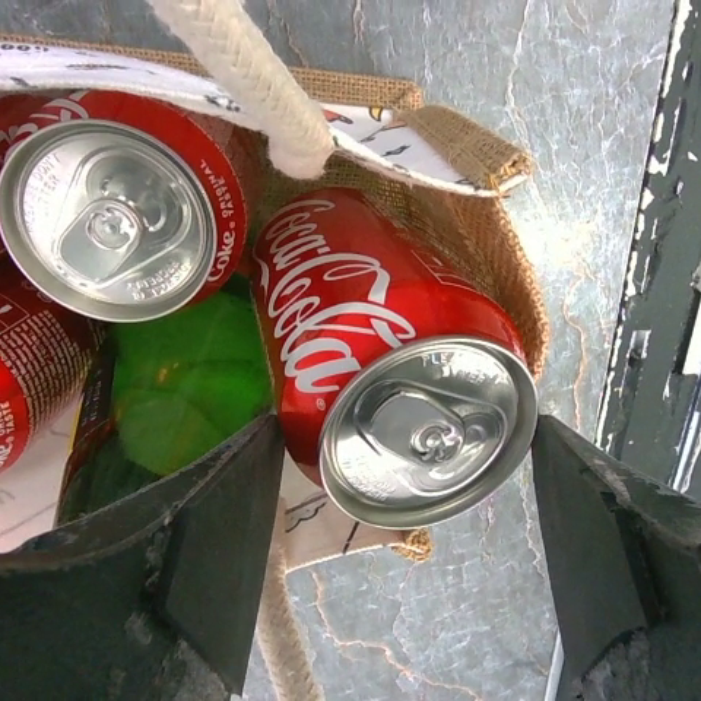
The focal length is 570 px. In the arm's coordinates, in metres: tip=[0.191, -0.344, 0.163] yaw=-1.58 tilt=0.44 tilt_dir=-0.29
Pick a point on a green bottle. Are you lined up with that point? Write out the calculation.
Green bottle: pixel (177, 383)
Where the gripper would land: (406, 423)
Gap right in the picture ≈ -0.065 m
Gap up in the picture ≈ -0.003 m
Picture right, in the arm's axes = (cos(yaw), sin(yaw)) = (cos(-1.58), sin(-1.58)) = (-0.009, -1.000)
Picture up, in the arm's axes = (-sin(yaw), cos(yaw)) = (1.000, -0.009)
Move = gap right × picture right + gap up × picture up = -0.065 × (-0.009, -1.000) + (-0.003) × (1.000, -0.009) = (-0.002, 0.065) m
Goal = tip + move = (0.191, -0.344) + (-0.002, 0.065) = (0.189, -0.279) m
Length of the move = √((-0.002)² + 0.065²) = 0.065 m
Lined up (within 0.02 m)? 0.065 ≥ 0.02, so no
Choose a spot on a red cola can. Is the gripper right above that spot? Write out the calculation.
Red cola can: pixel (15, 354)
Where the gripper would land: (406, 423)
Gap right in the picture ≈ -0.117 m
Gap up in the picture ≈ 0.004 m
Picture right, in the arm's axes = (cos(yaw), sin(yaw)) = (cos(-1.58), sin(-1.58)) = (-0.009, -1.000)
Picture up, in the arm's axes = (-sin(yaw), cos(yaw)) = (1.000, -0.009)
Move = gap right × picture right + gap up × picture up = -0.117 × (-0.009, -1.000) + 0.004 × (1.000, -0.009) = (0.005, 0.117) m
Goal = tip + move = (0.191, -0.344) + (0.005, 0.117) = (0.196, -0.227) m
Length of the move = √(0.005² + 0.117²) = 0.117 m
Lined up (within 0.02 m)? 0.117 ≥ 0.02, so no
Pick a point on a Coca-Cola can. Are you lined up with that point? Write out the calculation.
Coca-Cola can: pixel (403, 383)
Where the gripper would land: (406, 423)
Gap right in the picture ≈ -0.001 m
Gap up in the picture ≈ 0.019 m
Picture right, in the arm's axes = (cos(yaw), sin(yaw)) = (cos(-1.58), sin(-1.58)) = (-0.009, -1.000)
Picture up, in the arm's axes = (-sin(yaw), cos(yaw)) = (1.000, -0.009)
Move = gap right × picture right + gap up × picture up = -0.001 × (-0.009, -1.000) + 0.019 × (1.000, -0.009) = (0.019, 0.001) m
Goal = tip + move = (0.191, -0.344) + (0.019, 0.001) = (0.210, -0.343) m
Length of the move = √(0.019² + 0.001²) = 0.019 m
Lined up (within 0.02 m)? 0.019 < 0.02, so yes
